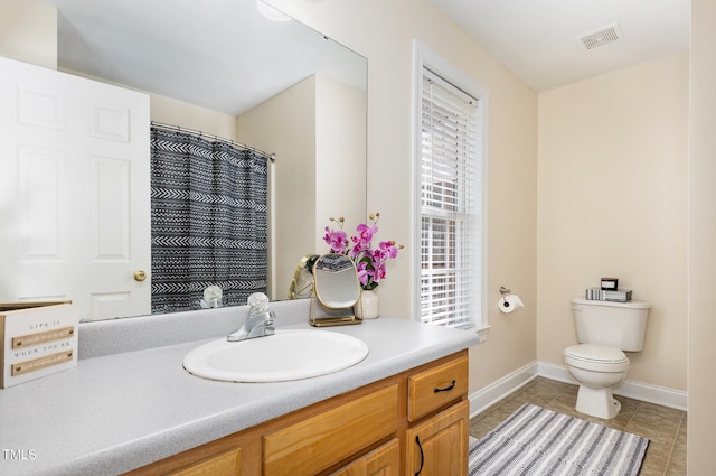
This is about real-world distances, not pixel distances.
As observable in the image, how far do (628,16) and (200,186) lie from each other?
2575 millimetres

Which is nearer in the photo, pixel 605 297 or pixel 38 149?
pixel 38 149

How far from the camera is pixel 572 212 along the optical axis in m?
3.16

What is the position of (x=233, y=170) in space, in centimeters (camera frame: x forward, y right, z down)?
(134, -43, -23)

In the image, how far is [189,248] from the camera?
123 cm

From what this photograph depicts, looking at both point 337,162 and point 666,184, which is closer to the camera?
point 337,162

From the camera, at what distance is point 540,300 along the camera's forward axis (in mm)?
3320

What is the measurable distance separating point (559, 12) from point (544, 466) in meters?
2.47

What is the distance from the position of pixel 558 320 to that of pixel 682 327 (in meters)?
0.80

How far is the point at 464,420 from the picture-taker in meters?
1.32

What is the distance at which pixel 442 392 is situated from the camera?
3.95ft

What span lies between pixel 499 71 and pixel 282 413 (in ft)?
9.31

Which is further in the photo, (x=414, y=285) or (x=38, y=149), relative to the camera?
(x=414, y=285)

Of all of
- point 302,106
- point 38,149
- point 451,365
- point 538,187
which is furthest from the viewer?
point 538,187

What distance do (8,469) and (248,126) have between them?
1.12 metres

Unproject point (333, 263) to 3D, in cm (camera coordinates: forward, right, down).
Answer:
(151, -9, 10)

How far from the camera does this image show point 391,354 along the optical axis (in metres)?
1.06

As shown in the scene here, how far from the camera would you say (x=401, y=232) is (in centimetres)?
196

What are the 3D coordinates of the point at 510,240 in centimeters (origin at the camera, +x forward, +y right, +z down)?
(295, 117, 2)

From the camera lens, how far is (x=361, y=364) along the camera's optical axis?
3.15ft

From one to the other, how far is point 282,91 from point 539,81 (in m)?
2.50

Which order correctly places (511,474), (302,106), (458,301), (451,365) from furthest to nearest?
1. (458,301)
2. (511,474)
3. (302,106)
4. (451,365)

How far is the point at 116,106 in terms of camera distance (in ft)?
3.55
